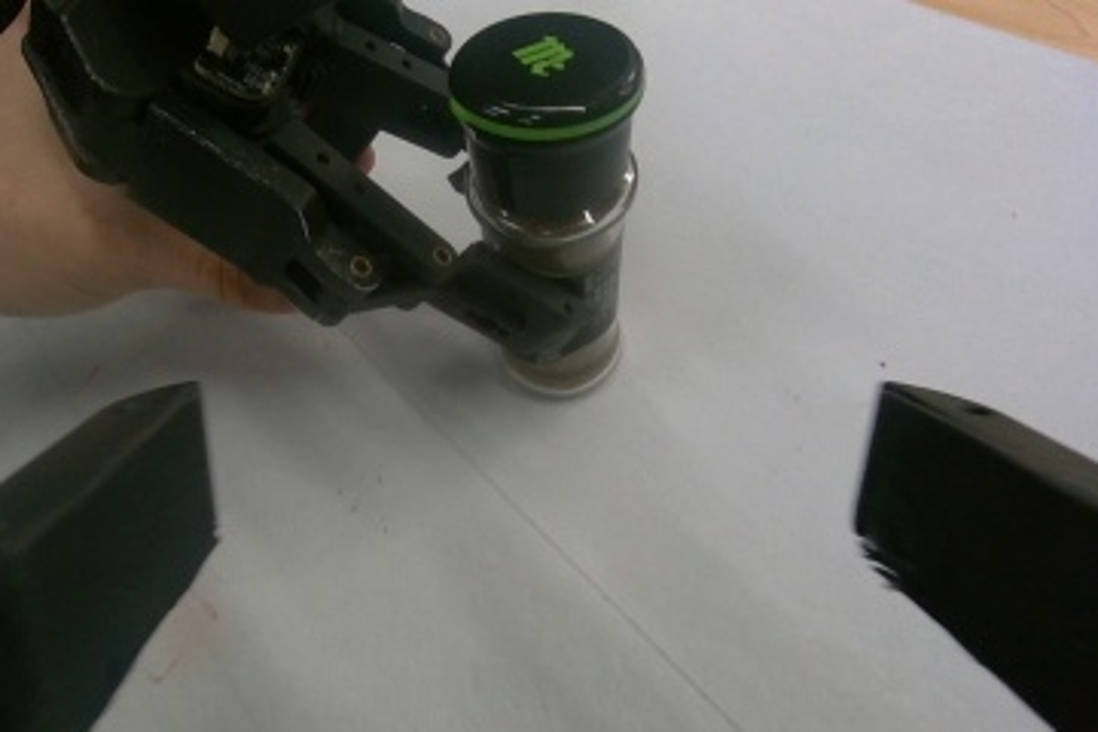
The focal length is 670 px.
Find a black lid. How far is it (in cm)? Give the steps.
Position in the image: (547, 71)
Edges: (449, 77), (642, 77)
Size in the image = 642 - 449 = 193 px
Physical size ≈ 3.9 cm
Depth = focal length * physical size / size in the image = 670 * 3.9 / 193 = 13.5 cm
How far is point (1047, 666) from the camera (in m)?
0.068
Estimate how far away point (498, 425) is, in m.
0.213
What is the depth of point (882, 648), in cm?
16.5
